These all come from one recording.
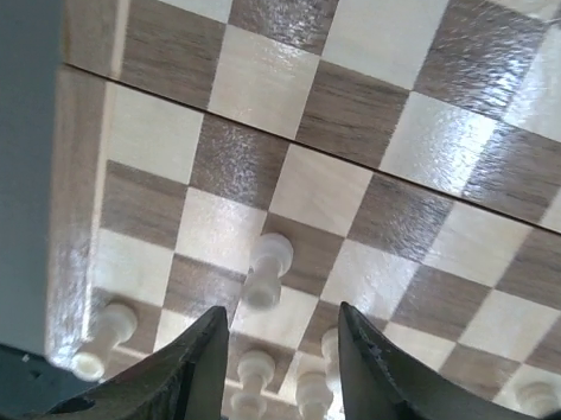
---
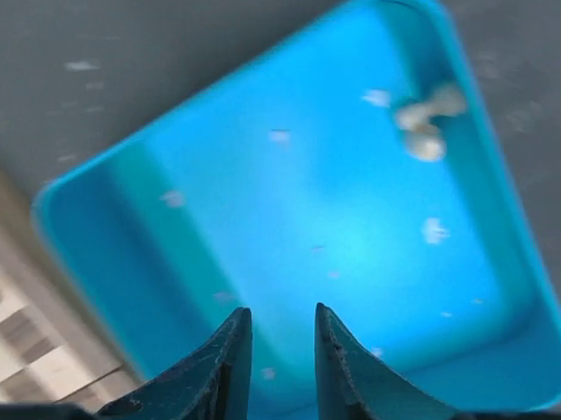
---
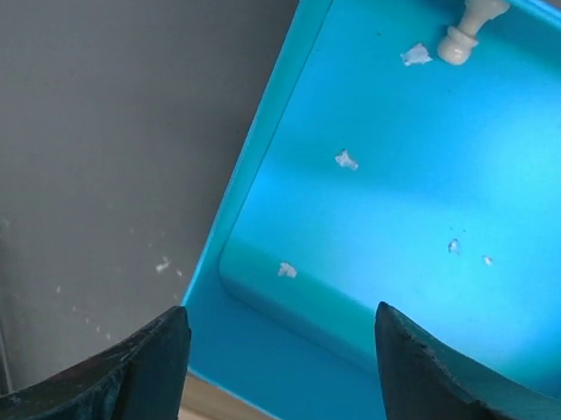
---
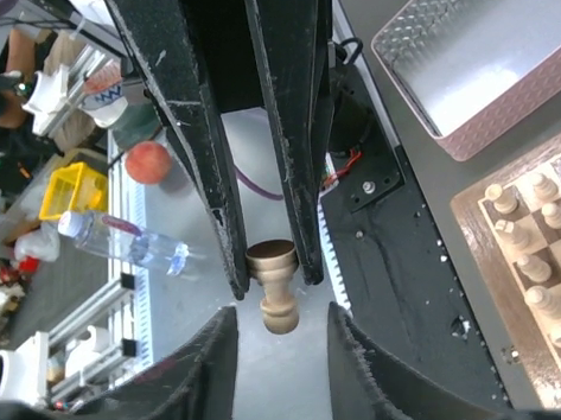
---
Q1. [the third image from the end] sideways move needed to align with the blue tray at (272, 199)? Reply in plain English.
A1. Should be 0.8 cm to the left.

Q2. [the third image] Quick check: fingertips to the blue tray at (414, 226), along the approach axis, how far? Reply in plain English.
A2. About 6.2 cm.

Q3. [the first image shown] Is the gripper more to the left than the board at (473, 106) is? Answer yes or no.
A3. Yes

